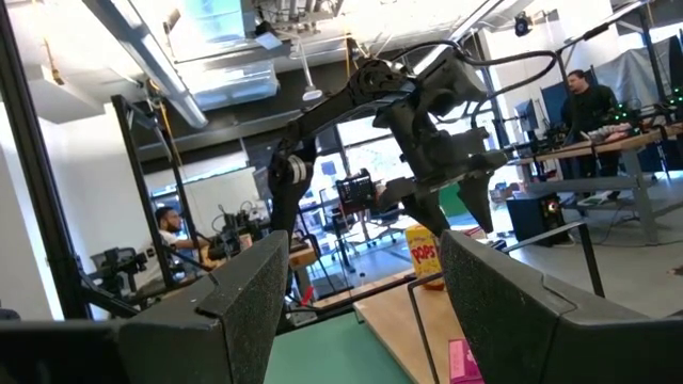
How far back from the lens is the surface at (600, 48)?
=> 11.0 ft.
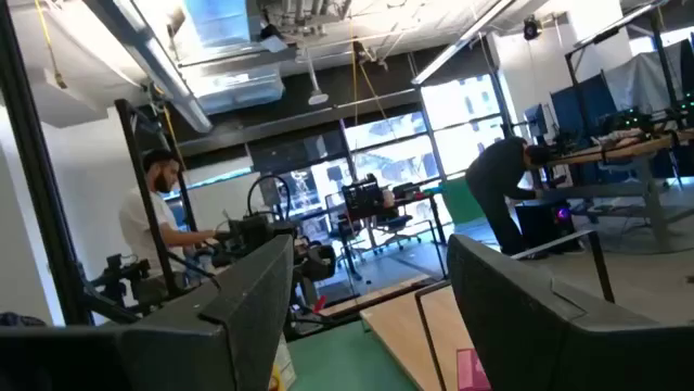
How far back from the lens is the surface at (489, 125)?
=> 16.3 ft.
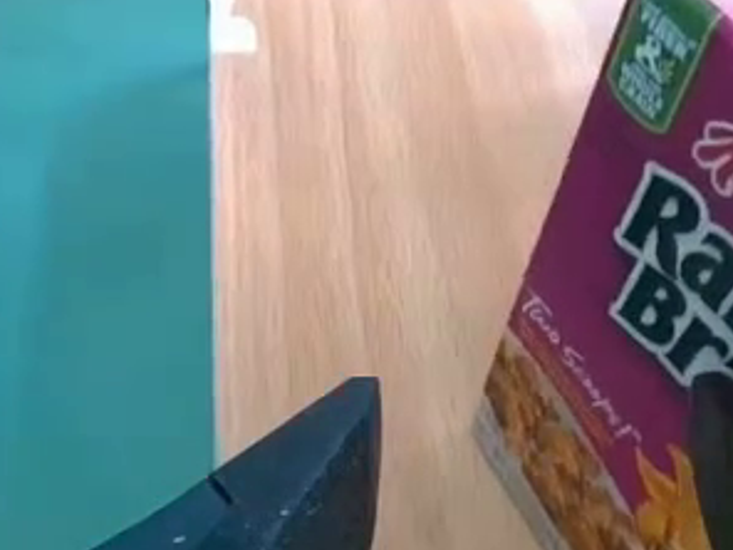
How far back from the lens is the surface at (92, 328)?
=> 0.8 ft.
